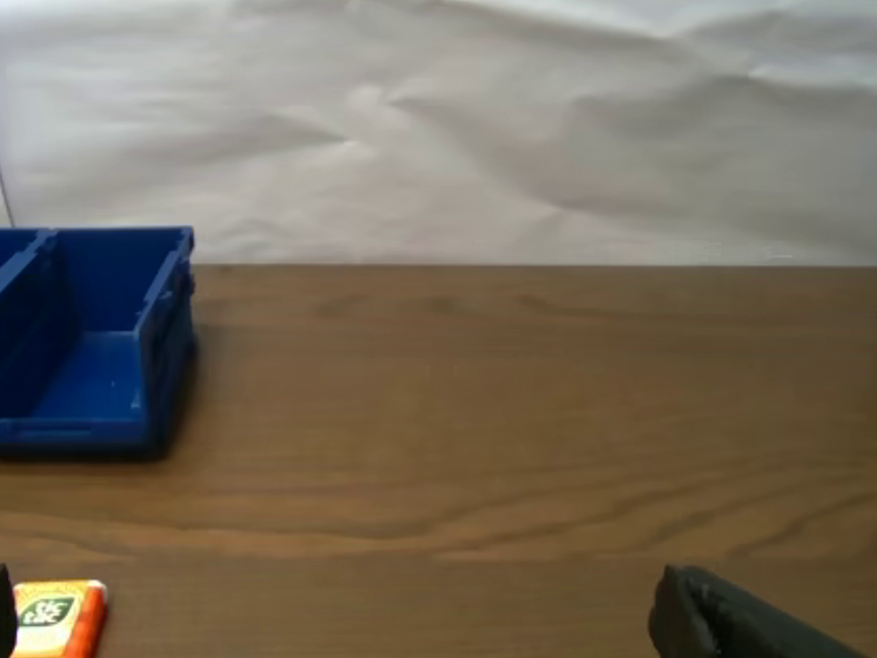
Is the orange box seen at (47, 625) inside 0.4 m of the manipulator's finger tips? yes
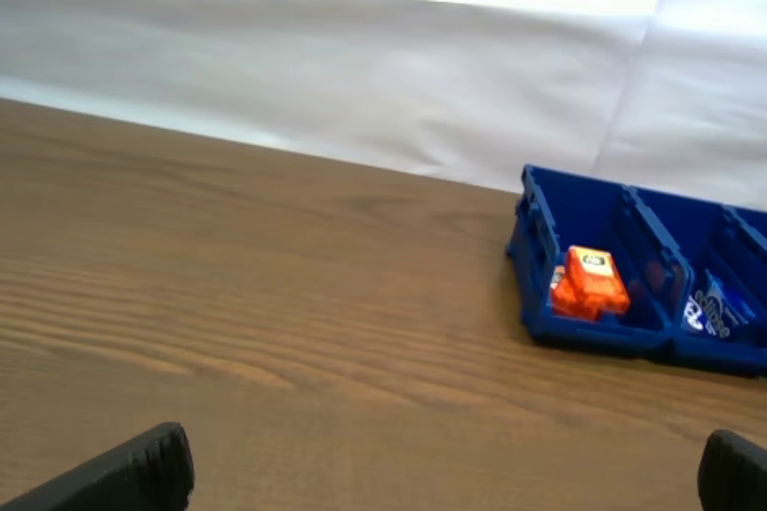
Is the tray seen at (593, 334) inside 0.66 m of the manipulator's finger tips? yes
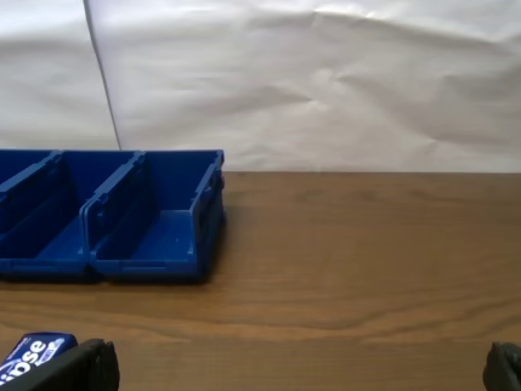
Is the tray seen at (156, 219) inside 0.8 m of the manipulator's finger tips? yes
